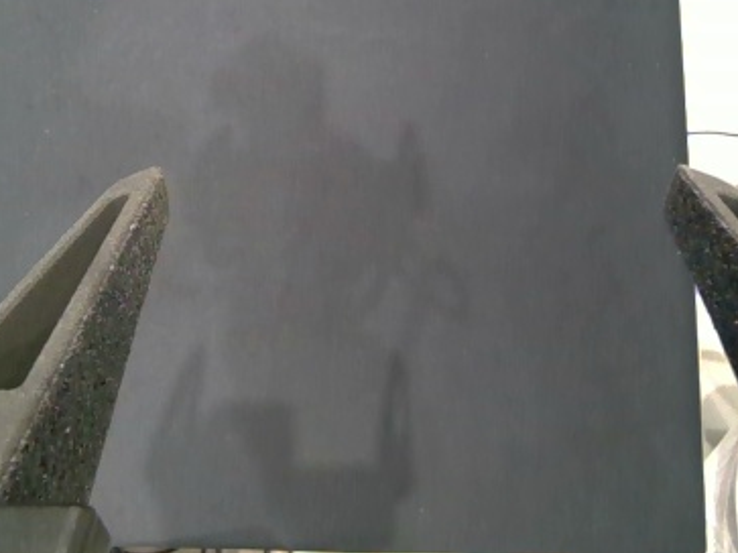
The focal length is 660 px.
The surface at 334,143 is 0 mm above the table.
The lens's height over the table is 345 mm.
